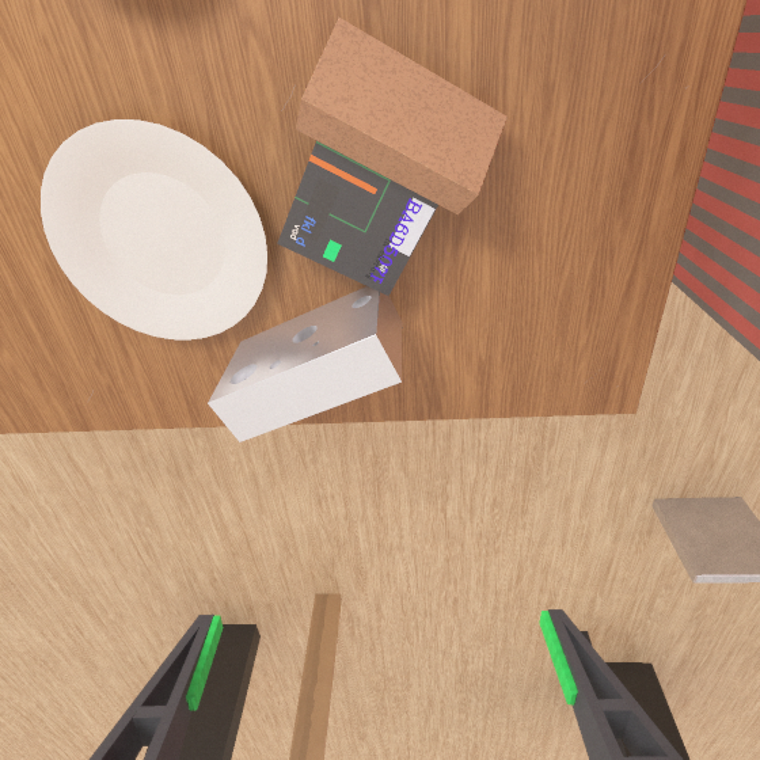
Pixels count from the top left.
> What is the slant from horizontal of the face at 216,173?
20°
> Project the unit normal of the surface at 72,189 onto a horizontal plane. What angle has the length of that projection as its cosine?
69°
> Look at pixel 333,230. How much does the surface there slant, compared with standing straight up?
90°
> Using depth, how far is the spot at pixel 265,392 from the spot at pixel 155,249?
196mm
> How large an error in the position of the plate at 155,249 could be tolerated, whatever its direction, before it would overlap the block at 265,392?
26mm
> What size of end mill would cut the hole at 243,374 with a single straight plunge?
31mm
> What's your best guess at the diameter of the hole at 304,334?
29mm
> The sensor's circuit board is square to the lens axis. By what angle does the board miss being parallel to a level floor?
34°
